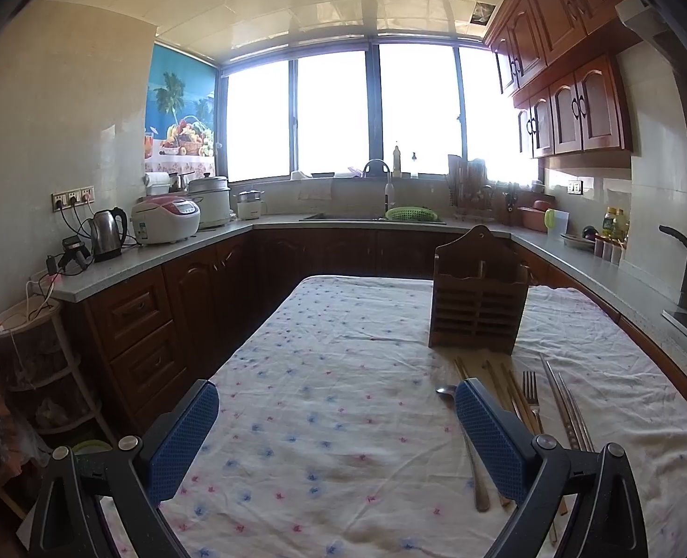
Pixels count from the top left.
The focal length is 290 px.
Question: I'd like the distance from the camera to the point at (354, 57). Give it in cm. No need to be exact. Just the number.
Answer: 179

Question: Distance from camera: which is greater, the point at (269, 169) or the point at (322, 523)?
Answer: point at (269, 169)

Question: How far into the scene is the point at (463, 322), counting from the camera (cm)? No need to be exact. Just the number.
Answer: 40

